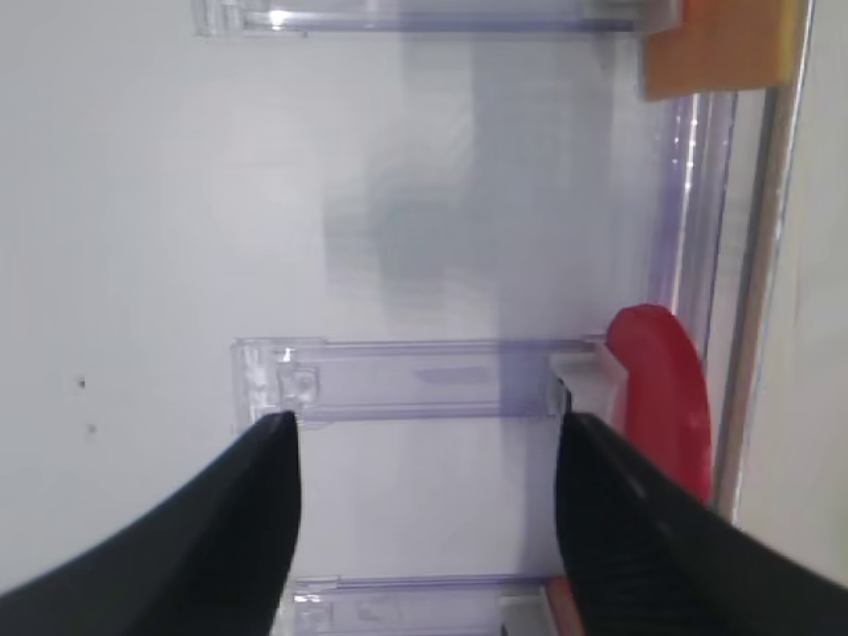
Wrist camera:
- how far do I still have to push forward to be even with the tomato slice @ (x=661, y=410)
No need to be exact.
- Around 7 cm to go.
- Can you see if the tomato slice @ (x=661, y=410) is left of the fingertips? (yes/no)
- No
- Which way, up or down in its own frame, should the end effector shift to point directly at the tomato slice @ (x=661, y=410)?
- You'd move down.
